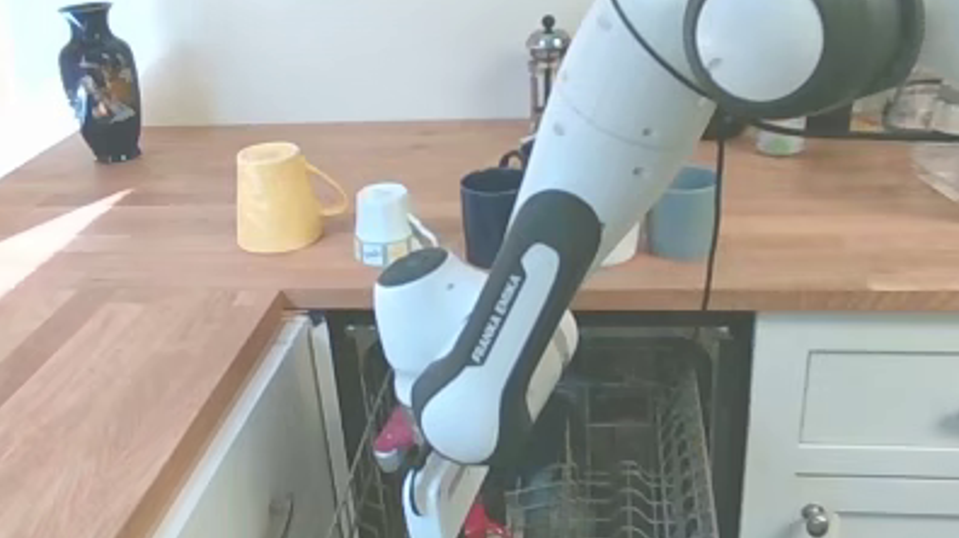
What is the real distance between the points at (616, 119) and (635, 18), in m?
0.07
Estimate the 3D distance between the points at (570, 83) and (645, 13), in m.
0.08
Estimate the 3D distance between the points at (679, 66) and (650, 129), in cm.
4.7
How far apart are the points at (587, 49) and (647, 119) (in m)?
0.06
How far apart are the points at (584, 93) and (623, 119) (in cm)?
3.3
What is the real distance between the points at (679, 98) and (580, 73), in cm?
7.0
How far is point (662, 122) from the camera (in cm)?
64.2
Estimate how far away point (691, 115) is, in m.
0.65
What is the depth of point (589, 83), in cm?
65.1
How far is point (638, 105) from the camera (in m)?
0.64
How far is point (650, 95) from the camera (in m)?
0.63
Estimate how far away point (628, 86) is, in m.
0.63
